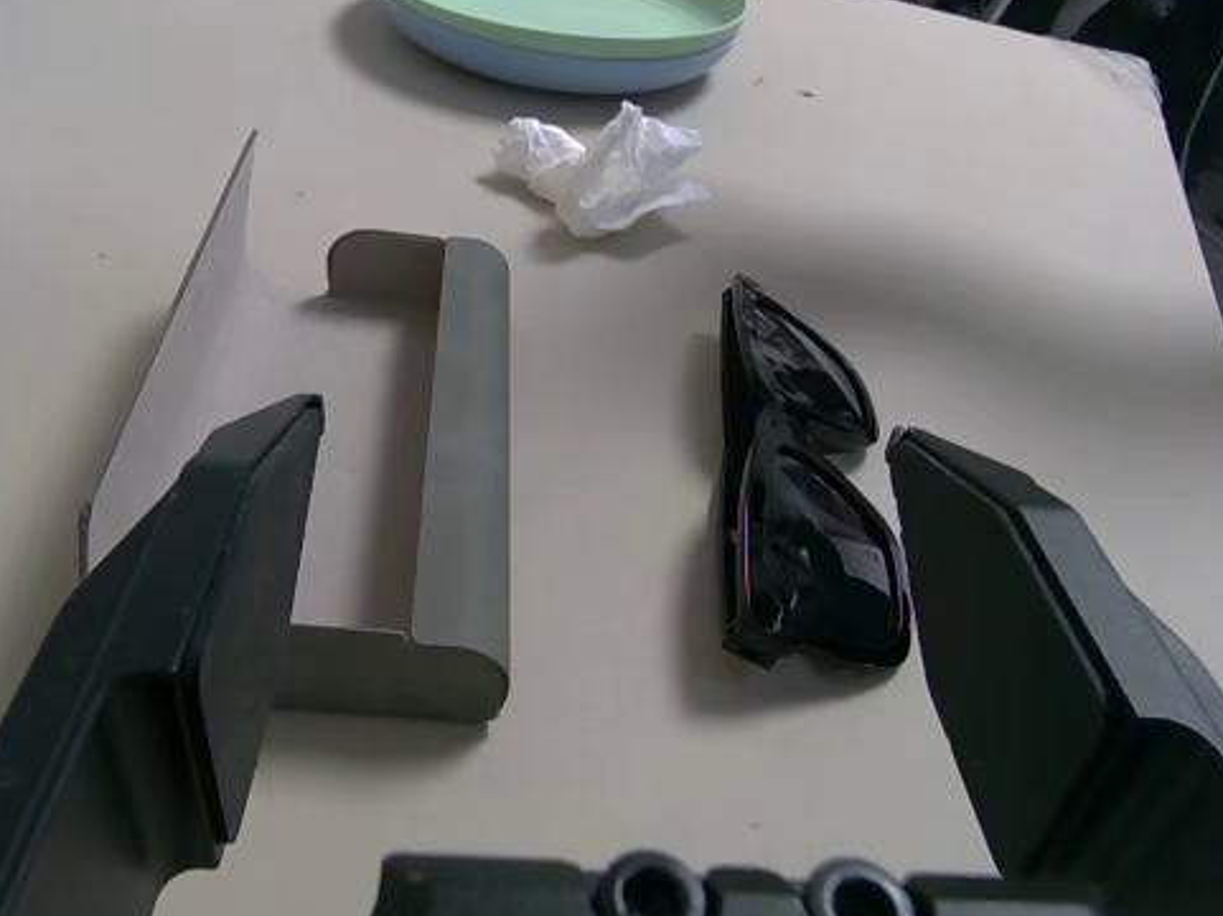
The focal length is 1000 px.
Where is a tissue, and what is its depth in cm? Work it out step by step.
Position in the image: (606, 181)
Edges: (523, 182), (690, 158)
Span in the image = sqrt((690 - 523)^2 + (182 - 158)^2) = 169 px
Actual span ≈ 6.5 cm
Depth = focal length * actual span / span in the image = 1000 * 6.5 / 169 = 38.5 cm
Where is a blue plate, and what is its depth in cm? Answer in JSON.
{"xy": [555, 72], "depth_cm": 44.9}
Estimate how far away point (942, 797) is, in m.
0.219
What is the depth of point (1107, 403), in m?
0.344
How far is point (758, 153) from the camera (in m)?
0.456
